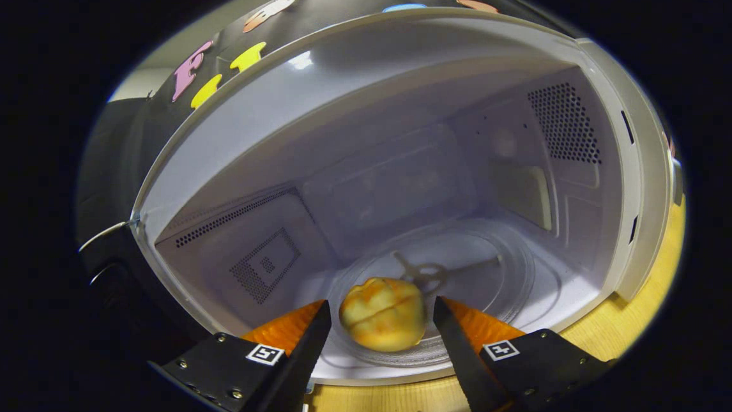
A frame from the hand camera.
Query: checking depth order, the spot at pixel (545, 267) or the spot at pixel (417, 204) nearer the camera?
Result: the spot at pixel (545, 267)
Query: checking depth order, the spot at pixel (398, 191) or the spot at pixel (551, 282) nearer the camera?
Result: the spot at pixel (551, 282)
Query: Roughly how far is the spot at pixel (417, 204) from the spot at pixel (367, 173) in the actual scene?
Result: about 89 mm
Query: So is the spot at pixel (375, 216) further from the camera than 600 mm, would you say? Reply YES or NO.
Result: NO
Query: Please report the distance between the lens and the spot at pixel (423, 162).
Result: about 277 mm
